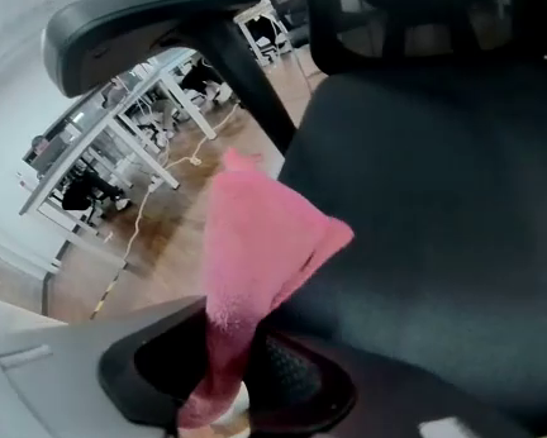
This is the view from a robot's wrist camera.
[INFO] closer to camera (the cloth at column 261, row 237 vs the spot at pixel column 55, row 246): cloth at column 261, row 237
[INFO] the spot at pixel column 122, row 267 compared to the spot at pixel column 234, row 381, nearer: spot at pixel column 234, row 381
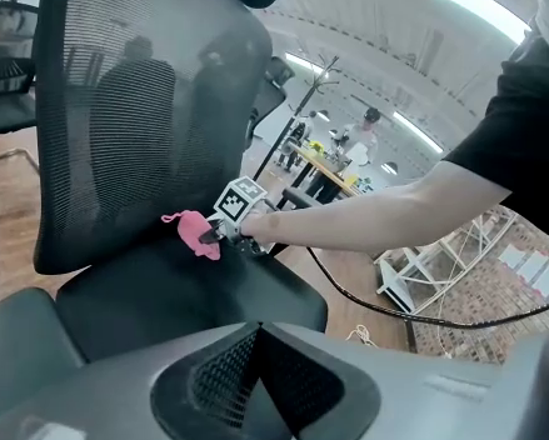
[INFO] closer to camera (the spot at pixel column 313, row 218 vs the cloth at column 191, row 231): spot at pixel column 313, row 218
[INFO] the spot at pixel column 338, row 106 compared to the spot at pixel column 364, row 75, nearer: spot at pixel column 364, row 75
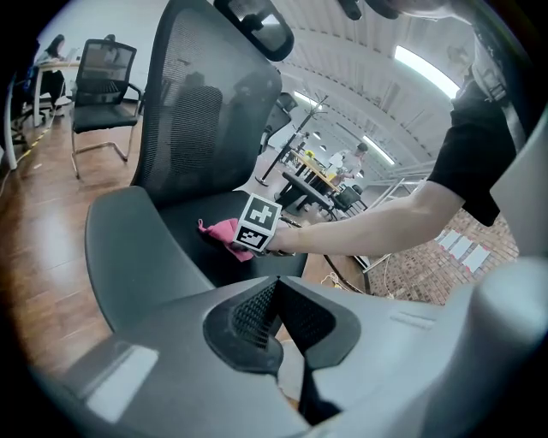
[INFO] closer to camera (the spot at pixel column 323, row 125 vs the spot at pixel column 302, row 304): spot at pixel column 302, row 304
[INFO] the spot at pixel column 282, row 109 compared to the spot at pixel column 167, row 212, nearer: spot at pixel column 167, row 212
